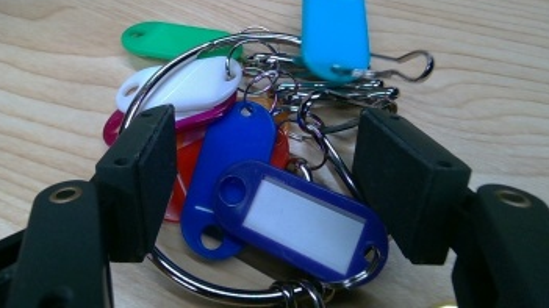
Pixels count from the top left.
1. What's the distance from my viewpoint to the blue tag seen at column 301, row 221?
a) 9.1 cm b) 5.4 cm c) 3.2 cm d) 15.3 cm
a) 9.1 cm
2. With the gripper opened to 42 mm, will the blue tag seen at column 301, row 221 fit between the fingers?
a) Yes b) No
a) Yes
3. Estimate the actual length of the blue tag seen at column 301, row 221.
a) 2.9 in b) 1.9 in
b) 1.9 in
